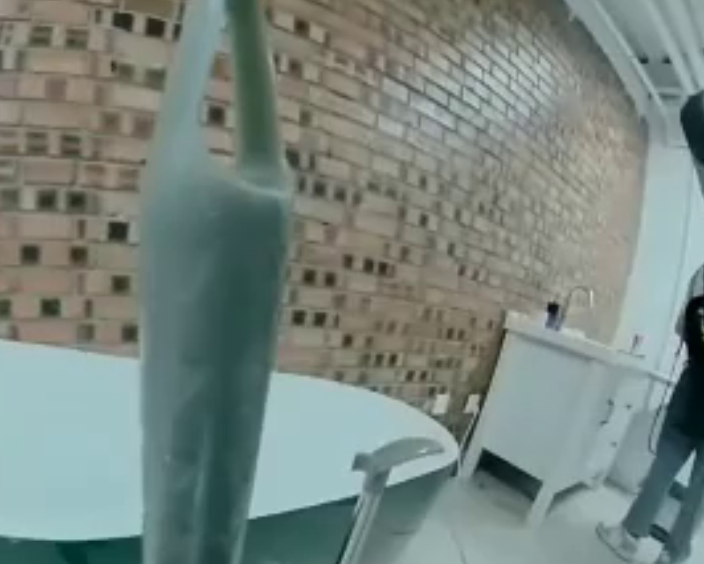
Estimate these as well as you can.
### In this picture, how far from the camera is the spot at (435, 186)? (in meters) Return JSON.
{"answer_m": 1.48}

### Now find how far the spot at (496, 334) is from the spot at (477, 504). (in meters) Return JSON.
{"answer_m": 0.74}

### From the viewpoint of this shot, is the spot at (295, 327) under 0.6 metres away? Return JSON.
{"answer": false}

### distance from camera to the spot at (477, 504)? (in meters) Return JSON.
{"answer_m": 1.68}

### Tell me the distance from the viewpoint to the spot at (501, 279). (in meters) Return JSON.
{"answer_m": 1.85}

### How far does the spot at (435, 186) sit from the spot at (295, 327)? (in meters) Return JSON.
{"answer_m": 0.70}

